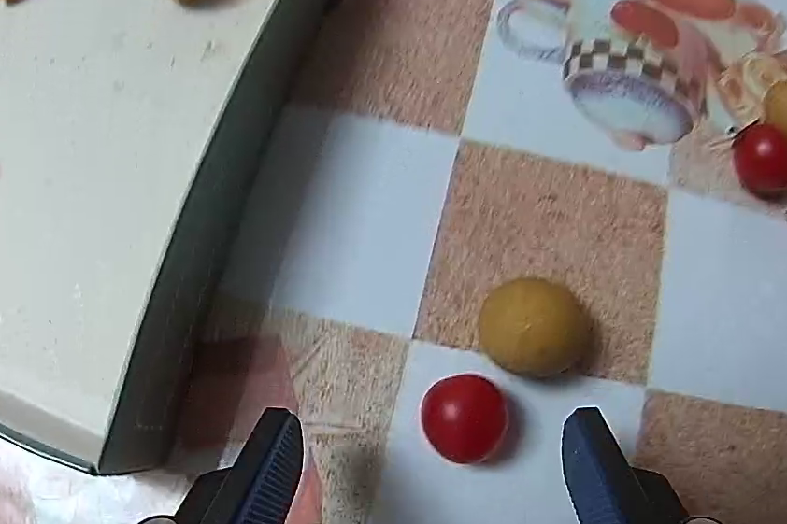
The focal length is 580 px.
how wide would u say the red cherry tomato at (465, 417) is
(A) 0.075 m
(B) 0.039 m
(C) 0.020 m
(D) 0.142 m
C
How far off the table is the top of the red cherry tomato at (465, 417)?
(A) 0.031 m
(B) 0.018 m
B
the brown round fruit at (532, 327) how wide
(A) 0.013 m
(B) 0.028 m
B
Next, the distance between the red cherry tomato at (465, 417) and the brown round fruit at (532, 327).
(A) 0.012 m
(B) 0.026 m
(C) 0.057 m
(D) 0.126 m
B
